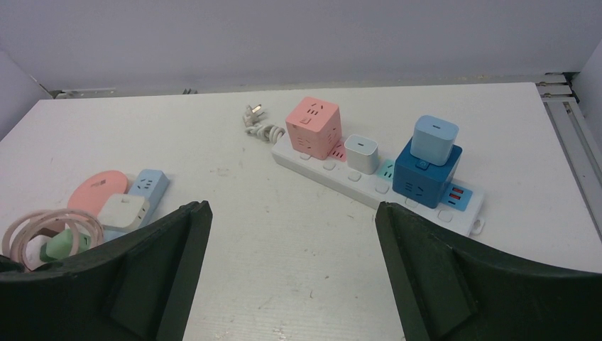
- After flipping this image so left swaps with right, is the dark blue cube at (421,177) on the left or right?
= left
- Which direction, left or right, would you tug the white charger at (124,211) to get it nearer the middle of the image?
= right
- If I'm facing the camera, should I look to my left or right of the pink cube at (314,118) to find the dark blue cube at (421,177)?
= left
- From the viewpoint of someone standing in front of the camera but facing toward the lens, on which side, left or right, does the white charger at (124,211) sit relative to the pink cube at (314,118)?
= right
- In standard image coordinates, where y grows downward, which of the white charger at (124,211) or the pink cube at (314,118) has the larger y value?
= the white charger
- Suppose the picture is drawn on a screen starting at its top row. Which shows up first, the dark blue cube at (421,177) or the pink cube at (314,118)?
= the pink cube
